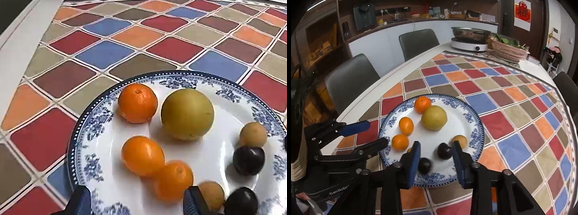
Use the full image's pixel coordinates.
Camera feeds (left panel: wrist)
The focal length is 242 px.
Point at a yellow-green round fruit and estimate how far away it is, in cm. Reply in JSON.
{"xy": [187, 113], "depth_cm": 20.3}
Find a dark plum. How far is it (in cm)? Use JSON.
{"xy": [242, 204], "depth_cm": 16.3}
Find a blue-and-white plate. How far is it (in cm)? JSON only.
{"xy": [100, 178], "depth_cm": 19.8}
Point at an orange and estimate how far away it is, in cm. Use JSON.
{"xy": [173, 181], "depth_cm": 17.1}
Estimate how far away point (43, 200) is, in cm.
19.4
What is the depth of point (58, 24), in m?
0.444
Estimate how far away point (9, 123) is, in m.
0.258
